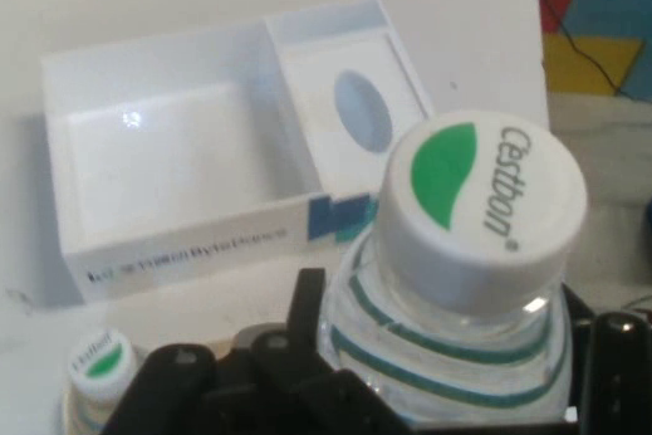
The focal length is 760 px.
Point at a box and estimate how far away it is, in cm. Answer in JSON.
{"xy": [219, 147], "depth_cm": 68.1}
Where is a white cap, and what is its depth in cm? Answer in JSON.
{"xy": [101, 366], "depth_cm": 37.0}
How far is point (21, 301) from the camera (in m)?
0.593
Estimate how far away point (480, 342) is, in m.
0.136
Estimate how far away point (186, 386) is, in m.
0.122
